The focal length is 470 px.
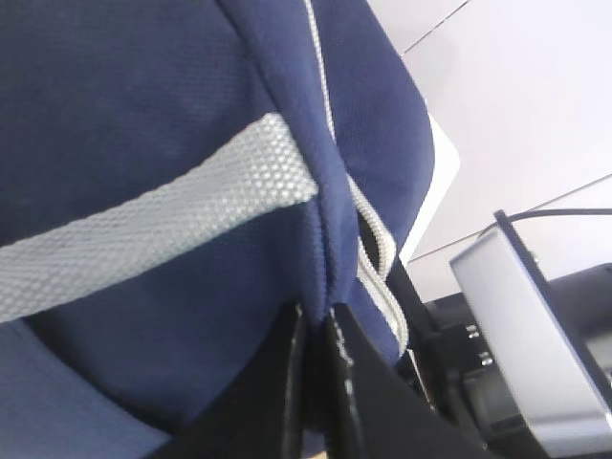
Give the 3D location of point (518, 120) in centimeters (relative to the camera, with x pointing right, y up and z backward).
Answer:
(36.5, 16.0, -81.3)

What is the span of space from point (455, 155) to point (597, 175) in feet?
0.845

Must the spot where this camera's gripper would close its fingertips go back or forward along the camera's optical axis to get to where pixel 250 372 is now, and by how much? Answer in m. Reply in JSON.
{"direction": "back", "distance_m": 0.029}

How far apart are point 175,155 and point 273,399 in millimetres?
54

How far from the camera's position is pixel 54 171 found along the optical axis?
10.4 cm

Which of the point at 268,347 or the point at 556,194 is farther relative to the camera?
the point at 556,194

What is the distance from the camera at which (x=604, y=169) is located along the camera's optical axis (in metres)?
0.776

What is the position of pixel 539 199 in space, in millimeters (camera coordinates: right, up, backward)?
(415, 26, -843)

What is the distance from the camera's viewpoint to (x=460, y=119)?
2.852ft

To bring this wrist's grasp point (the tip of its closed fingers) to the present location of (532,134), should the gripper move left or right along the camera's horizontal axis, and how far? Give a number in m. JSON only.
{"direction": "right", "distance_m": 0.383}

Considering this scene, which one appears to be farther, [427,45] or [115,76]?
[427,45]

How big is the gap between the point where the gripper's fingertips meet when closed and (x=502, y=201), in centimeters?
84.7

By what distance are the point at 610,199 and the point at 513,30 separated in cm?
32.2

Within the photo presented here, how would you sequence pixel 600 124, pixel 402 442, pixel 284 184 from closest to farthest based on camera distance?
1. pixel 402 442
2. pixel 284 184
3. pixel 600 124

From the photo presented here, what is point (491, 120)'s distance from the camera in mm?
840

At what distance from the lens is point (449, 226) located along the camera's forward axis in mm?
985

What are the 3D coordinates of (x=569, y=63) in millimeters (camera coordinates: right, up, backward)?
(407, 233, -733)

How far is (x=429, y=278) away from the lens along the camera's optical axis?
4.200ft

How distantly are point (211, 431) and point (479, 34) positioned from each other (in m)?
0.855

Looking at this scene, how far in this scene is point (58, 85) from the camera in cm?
9.9

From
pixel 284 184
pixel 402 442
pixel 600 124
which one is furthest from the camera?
pixel 600 124

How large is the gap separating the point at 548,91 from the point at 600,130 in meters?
0.101

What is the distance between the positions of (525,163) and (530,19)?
23.6 centimetres

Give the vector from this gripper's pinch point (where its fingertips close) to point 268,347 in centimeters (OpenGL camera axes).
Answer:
(-1.0, 0.8, 2.3)

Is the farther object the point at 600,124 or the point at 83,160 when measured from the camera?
the point at 600,124

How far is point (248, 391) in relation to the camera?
8.3cm

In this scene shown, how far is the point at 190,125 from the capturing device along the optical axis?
0.100 metres
